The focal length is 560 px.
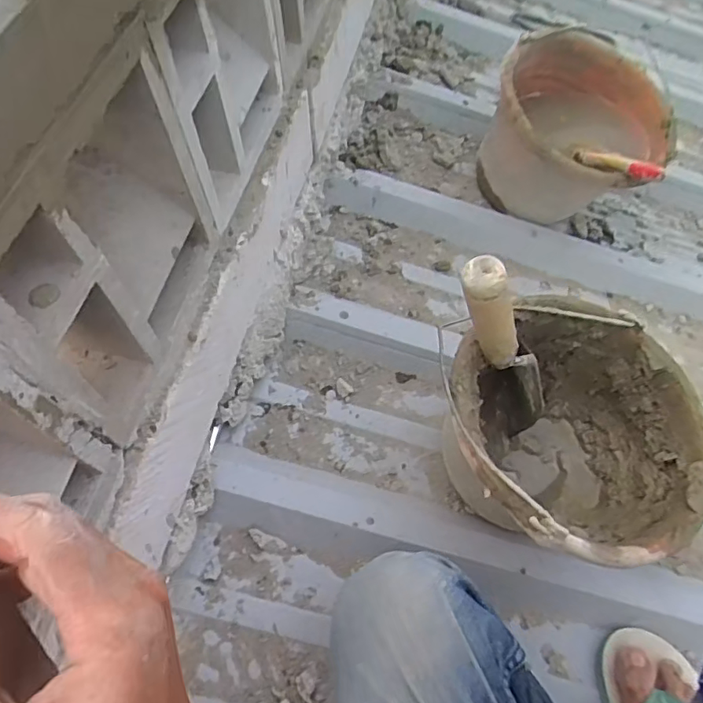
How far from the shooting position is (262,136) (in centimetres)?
55.7

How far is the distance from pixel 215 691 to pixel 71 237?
40.6cm

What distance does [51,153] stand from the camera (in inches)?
10.98

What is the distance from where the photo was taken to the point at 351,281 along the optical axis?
2.321 feet

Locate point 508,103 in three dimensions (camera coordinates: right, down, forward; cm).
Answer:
(18.3, -28.9, 65.3)

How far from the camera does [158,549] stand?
45.6cm

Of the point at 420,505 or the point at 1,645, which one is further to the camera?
the point at 420,505

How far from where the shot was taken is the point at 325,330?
0.651 m

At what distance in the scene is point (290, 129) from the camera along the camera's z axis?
59.4cm

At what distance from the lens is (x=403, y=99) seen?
0.863 meters

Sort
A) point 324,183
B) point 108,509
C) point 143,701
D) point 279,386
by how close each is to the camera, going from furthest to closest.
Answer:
point 324,183 > point 279,386 > point 108,509 > point 143,701

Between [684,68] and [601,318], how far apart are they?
35.38 inches

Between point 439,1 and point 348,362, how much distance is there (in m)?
0.754

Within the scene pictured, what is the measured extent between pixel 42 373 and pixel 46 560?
0.536ft

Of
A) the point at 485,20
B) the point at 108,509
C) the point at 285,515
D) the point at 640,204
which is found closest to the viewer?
the point at 108,509

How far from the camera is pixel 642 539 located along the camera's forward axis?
47.8 cm

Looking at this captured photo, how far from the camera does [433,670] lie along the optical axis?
371 millimetres

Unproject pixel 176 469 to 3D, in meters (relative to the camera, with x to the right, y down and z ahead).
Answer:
(-0.149, 0.100, 0.476)

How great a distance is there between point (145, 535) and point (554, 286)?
600 mm

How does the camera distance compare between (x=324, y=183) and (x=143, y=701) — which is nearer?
(x=143, y=701)

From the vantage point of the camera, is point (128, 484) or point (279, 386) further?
point (279, 386)

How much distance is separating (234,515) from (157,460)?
0.151 metres

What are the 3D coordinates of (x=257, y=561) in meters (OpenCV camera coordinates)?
(-0.091, 0.204, 0.543)
